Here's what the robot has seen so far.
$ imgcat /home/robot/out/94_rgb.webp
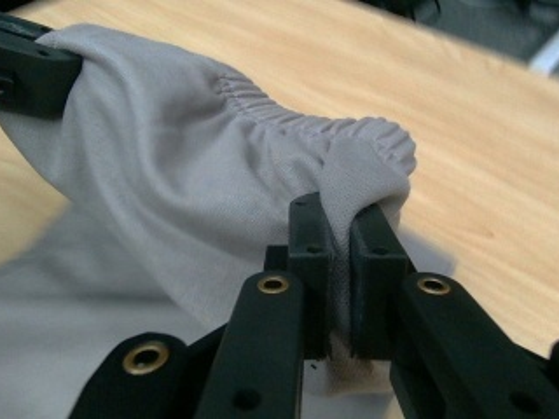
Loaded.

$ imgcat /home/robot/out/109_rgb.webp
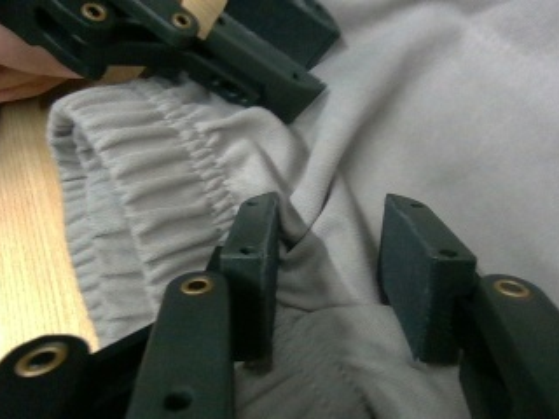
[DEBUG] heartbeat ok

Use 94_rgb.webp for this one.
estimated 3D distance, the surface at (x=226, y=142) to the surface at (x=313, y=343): 63 millimeters
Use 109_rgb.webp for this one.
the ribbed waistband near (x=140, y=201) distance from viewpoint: 96 millimeters
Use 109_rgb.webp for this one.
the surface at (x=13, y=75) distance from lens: 157 millimeters
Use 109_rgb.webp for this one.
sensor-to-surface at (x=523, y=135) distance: 101 millimeters
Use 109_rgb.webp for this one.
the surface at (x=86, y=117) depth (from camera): 104 millimeters
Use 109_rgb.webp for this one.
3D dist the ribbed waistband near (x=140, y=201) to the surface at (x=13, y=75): 109 millimeters
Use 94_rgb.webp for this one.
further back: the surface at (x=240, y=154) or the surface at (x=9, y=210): the surface at (x=9, y=210)
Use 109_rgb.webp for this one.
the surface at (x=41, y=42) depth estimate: 110 millimeters
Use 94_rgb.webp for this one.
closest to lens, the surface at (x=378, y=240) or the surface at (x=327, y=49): the surface at (x=378, y=240)
